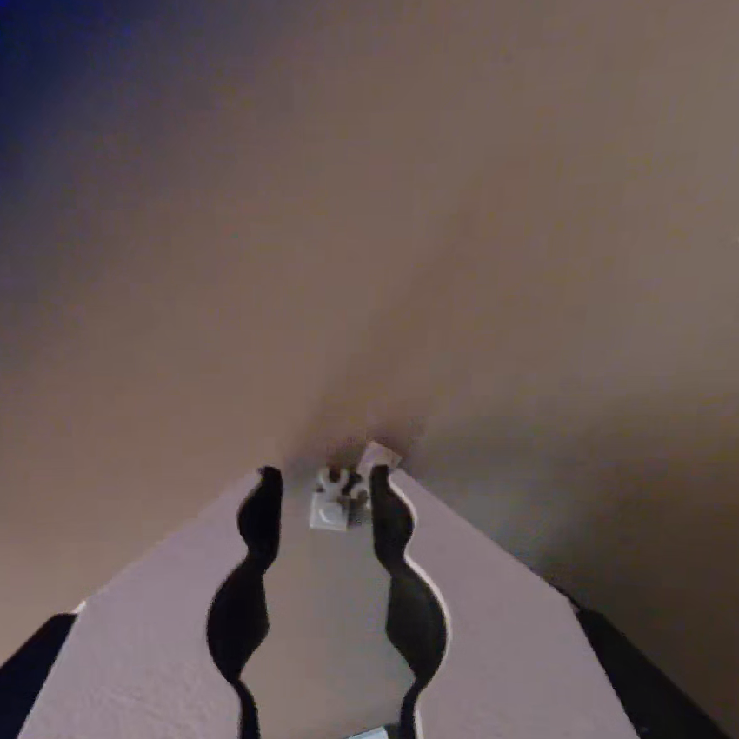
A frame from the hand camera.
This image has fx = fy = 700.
depth diff point x=377, y=103 - point x=245, y=655: 7.8 cm
point x=498, y=528 depth: 16.5 cm
point x=594, y=250 depth from viewpoint: 18.2 cm
distant one of point x=409, y=581, point x=719, y=425: Point x=719, y=425
